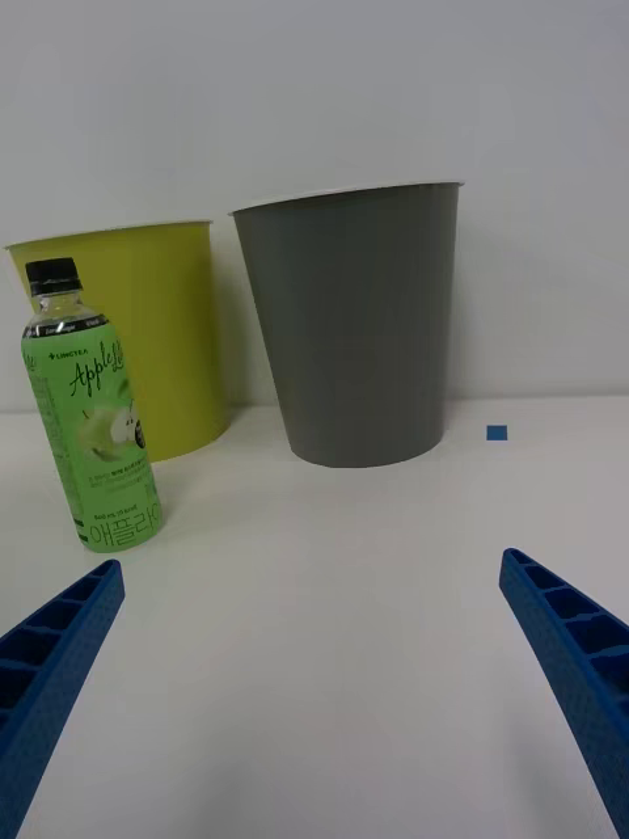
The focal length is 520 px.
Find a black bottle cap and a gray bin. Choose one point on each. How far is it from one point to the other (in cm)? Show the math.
Black bottle cap: pixel (62, 275), depth ≈ 32.9 cm
Gray bin: pixel (354, 319), depth ≈ 41.3 cm
Offset across the image ≈ 19.5 cm
Depth offset = 41.3 − 32.9 = 8.4 cm
Total distance = √(offset across the image² + depth offset²) = √(19.5² + 8.4²) = 21.2 cm
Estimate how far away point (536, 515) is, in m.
0.360
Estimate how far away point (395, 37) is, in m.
0.487
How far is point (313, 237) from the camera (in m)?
0.387
